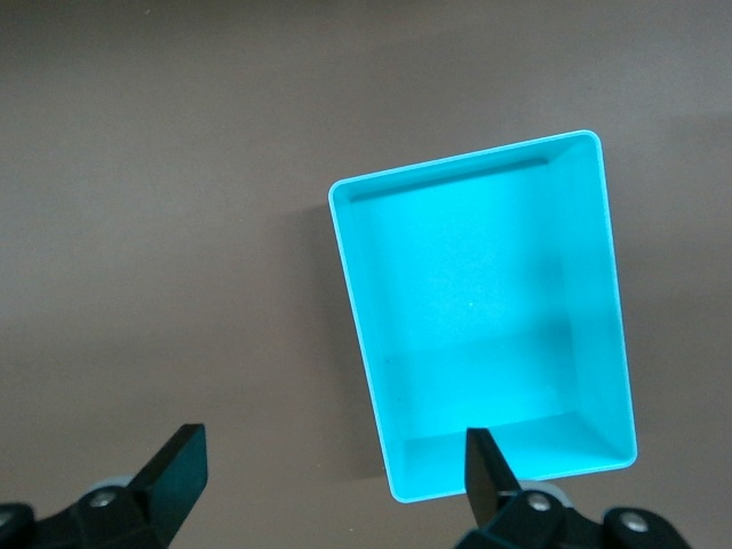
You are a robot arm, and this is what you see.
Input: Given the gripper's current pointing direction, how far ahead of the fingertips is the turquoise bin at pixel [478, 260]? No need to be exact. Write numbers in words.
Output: Thirteen inches
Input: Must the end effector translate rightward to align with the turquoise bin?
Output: Yes
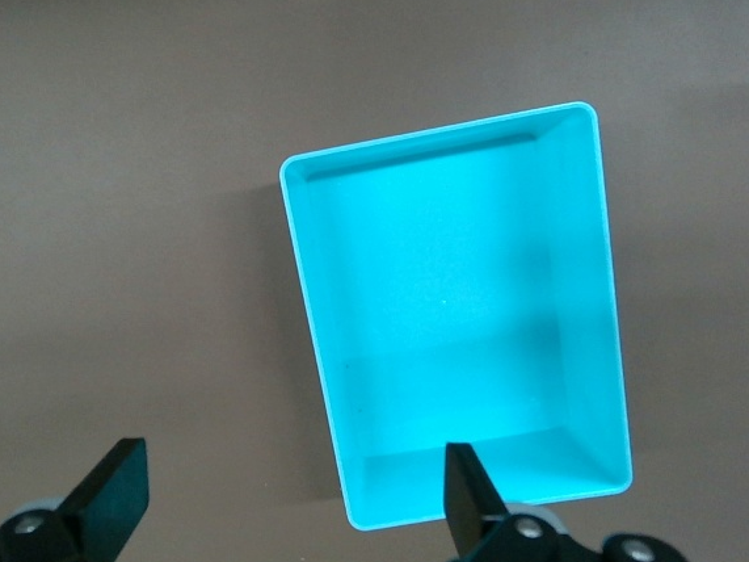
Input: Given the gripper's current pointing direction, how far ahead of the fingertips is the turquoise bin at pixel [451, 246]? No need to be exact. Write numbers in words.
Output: Thirteen inches
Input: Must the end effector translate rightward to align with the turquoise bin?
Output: Yes
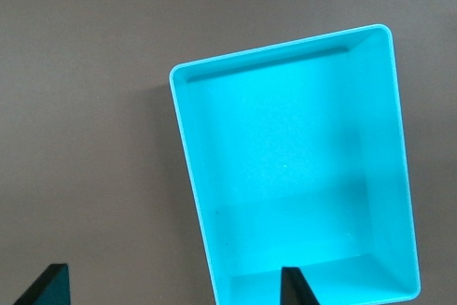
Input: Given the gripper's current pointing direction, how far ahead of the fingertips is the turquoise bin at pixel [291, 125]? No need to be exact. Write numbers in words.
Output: Thirteen inches
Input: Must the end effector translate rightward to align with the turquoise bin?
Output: Yes
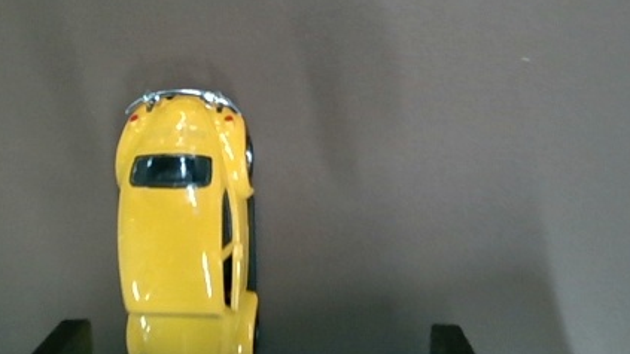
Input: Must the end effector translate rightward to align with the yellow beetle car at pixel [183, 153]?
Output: No
